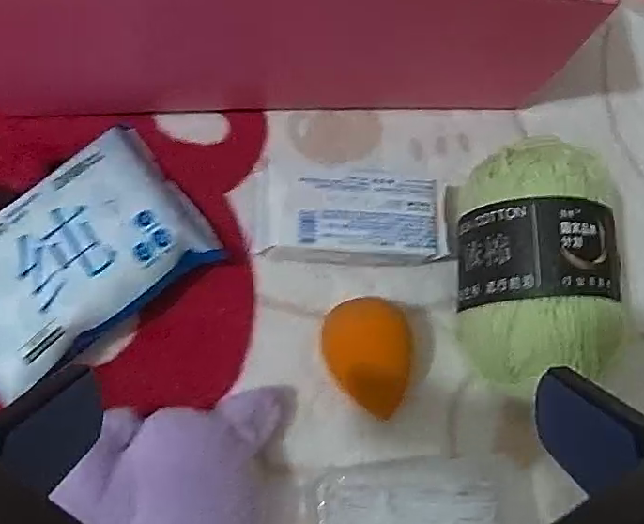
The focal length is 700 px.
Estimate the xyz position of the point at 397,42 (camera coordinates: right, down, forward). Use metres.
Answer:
(0.032, -0.093, 0.287)

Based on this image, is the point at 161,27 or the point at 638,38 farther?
the point at 638,38

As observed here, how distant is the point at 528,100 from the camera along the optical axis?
1.176ft

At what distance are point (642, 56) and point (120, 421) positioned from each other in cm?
35.9

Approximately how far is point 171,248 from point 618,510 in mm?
243

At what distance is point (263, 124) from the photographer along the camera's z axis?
1.122 feet

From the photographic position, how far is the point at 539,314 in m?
0.27

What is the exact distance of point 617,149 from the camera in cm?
37.0

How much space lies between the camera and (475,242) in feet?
0.97

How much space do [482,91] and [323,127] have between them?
3.27 inches

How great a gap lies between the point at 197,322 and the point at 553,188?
0.17m

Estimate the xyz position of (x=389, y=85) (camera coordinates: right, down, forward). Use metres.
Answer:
(0.032, -0.084, 0.327)

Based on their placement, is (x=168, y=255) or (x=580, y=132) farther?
(x=580, y=132)

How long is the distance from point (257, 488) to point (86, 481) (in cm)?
6.8

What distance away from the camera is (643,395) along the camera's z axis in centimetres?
32.8

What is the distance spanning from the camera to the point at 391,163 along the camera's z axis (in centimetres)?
34.8

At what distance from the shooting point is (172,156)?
32.9cm

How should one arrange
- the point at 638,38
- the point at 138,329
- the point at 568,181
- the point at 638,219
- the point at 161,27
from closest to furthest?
the point at 161,27 < the point at 568,181 < the point at 138,329 < the point at 638,219 < the point at 638,38

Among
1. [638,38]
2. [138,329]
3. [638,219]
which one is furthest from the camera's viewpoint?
[638,38]

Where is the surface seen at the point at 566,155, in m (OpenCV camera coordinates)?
(0.106, -0.045, 0.288)

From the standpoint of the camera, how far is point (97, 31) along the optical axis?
253mm

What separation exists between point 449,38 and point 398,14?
1.27 inches

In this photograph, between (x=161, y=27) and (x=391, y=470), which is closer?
(x=161, y=27)
